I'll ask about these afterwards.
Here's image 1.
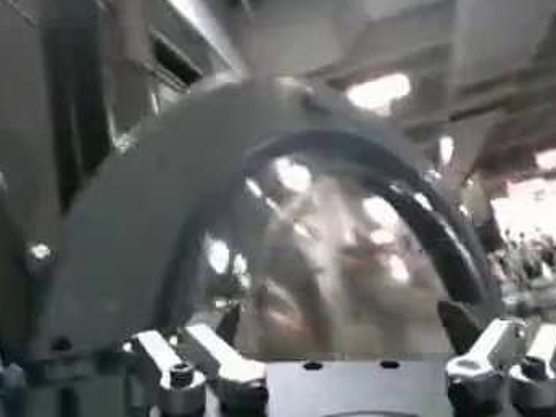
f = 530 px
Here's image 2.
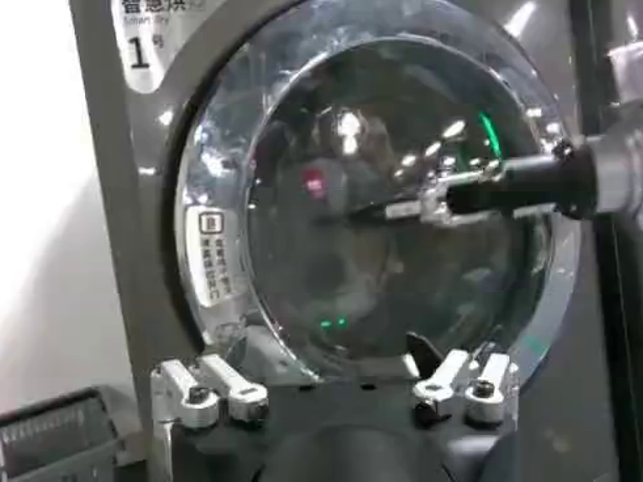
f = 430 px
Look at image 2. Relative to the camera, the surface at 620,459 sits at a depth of 0.63 m.
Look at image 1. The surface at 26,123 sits 0.39 m from the camera.
